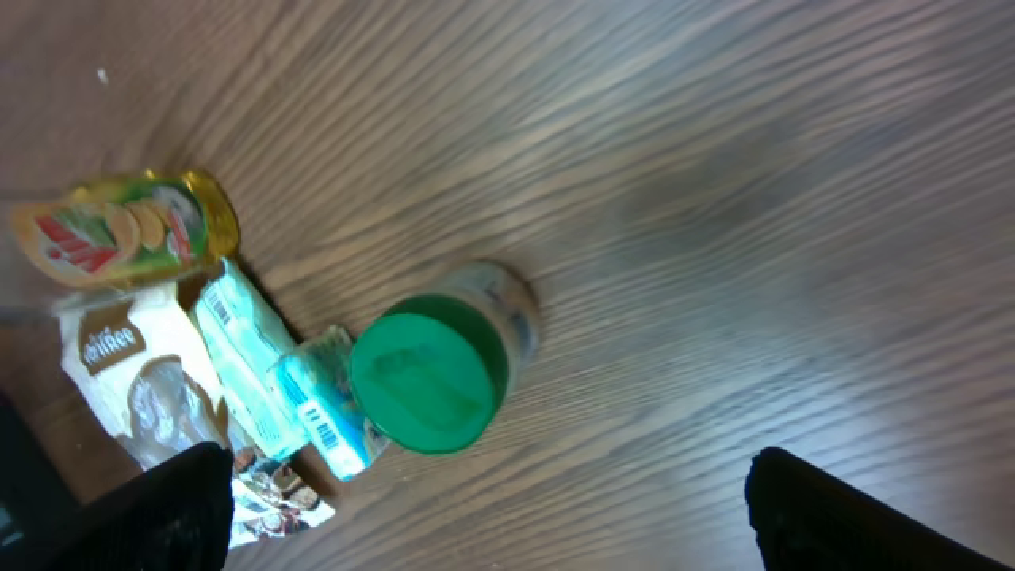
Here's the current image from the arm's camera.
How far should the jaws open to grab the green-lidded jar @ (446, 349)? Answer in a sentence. In reality, the green-lidded jar @ (446, 349) is 5.8 centimetres wide.
